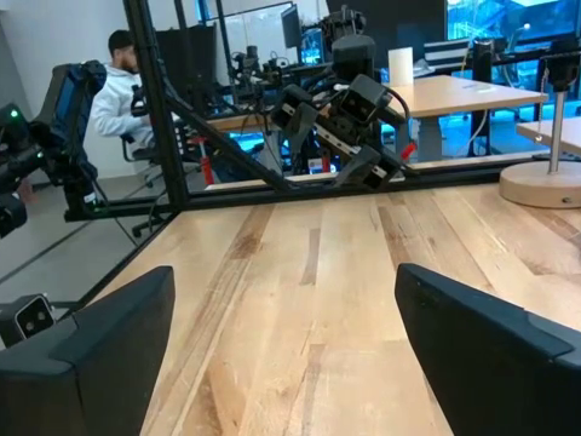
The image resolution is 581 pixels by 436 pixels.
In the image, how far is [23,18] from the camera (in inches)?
153.64

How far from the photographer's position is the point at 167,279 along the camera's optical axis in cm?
9.8

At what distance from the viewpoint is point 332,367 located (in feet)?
1.129

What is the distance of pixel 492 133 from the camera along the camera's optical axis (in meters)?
2.939

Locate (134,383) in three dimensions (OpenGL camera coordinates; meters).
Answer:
(-0.032, -0.034, -0.079)

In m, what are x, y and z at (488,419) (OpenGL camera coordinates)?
(0.037, -0.037, -0.076)

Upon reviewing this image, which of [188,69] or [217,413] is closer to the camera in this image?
[217,413]

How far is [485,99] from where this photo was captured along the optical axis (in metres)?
1.726

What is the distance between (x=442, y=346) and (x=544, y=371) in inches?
1.07

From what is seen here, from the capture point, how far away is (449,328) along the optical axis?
87 millimetres

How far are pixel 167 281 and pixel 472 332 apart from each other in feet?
0.226

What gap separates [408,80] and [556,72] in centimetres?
253.8

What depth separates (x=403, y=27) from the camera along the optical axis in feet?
13.198

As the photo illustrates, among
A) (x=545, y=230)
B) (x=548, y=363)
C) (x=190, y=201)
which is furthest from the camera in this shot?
(x=190, y=201)

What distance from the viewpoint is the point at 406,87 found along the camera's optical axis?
2.811 m

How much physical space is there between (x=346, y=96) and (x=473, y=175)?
341 millimetres

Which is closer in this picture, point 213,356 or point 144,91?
point 213,356

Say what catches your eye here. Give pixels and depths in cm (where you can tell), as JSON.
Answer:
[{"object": "person", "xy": [122, 84]}, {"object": "disc", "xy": [557, 183], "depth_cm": 59.3}]
